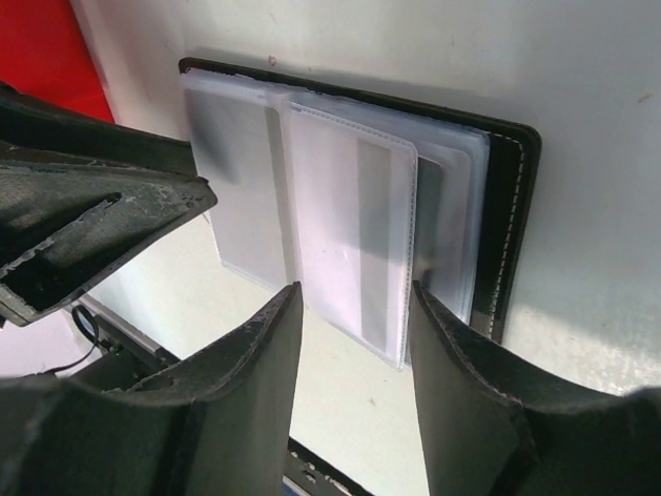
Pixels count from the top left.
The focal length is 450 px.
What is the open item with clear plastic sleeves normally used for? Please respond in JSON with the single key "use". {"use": "holding cards or small documents"}
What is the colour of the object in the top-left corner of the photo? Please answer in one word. Red
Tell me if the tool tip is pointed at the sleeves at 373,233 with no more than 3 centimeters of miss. Yes.
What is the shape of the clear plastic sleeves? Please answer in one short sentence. The clear plastic sleeves are rectangular.
